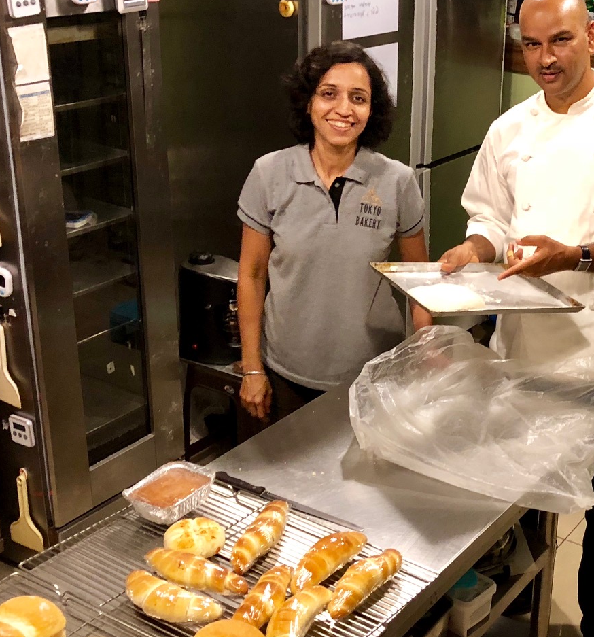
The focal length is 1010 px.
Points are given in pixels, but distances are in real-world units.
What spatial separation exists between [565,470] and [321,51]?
1.16 m

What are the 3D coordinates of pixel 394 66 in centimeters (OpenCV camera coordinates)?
(33, -86, 350)

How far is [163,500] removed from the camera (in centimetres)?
174

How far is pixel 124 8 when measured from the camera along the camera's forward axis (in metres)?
2.70

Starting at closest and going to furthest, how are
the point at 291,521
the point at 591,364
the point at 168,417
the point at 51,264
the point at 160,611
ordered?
the point at 160,611
the point at 291,521
the point at 591,364
the point at 51,264
the point at 168,417

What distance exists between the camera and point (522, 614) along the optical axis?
246cm

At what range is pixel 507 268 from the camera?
2123 millimetres

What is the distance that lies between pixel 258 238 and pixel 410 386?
66 cm

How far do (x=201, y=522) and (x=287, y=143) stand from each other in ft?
6.18

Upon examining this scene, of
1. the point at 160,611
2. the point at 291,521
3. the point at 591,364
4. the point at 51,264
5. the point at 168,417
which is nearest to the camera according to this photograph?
the point at 160,611

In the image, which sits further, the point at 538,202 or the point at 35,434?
the point at 35,434

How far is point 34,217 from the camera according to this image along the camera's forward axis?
259 centimetres

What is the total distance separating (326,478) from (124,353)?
54.1 inches

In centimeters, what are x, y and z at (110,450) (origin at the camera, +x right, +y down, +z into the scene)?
(-57, 40, 308)

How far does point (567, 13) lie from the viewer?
210 cm

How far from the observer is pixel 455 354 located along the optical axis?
7.08ft

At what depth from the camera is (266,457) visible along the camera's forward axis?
1.99 m

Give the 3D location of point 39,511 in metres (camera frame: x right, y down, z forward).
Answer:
(-0.74, 0.56, 2.88)

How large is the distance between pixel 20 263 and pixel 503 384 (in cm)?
128

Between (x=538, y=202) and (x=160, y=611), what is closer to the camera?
(x=160, y=611)

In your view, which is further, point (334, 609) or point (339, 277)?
point (339, 277)

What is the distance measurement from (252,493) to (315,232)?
0.82 metres

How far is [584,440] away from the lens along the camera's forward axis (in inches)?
75.9
